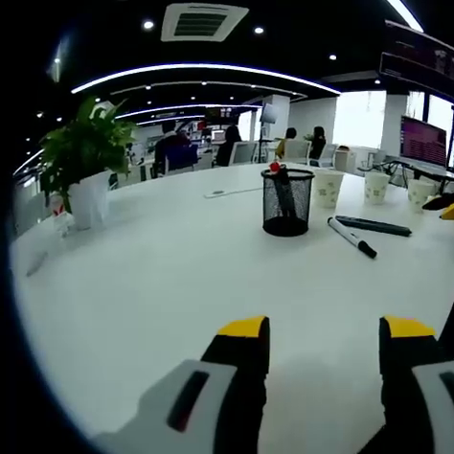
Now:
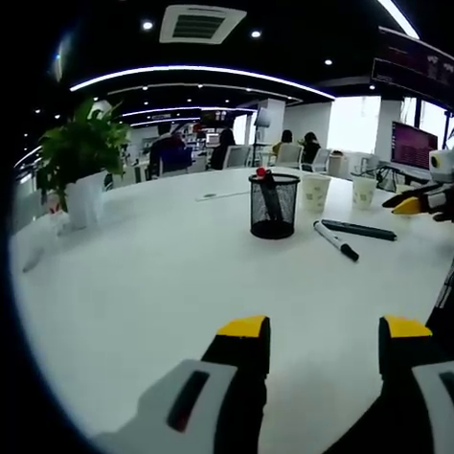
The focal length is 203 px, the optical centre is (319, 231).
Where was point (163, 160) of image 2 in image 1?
[168, 158]
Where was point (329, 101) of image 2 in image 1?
[334, 96]
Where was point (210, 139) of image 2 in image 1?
[215, 136]
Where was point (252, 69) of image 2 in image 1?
[256, 65]
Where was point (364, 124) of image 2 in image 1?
[369, 118]
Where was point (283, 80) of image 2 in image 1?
[288, 76]
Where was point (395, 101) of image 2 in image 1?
[401, 95]
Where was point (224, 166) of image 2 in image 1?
[230, 162]
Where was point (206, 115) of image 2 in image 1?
[211, 112]
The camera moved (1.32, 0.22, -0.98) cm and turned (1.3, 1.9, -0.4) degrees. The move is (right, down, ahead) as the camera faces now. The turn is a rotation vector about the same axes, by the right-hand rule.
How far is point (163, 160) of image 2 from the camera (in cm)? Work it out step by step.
In image 1: (168, 158)
Lens distortion: too large to triangulate
Depth ≈ 174.0 cm
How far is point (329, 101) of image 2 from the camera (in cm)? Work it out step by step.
In image 1: (334, 96)
Lens distortion: too large to triangulate
Depth ≈ 517.0 cm
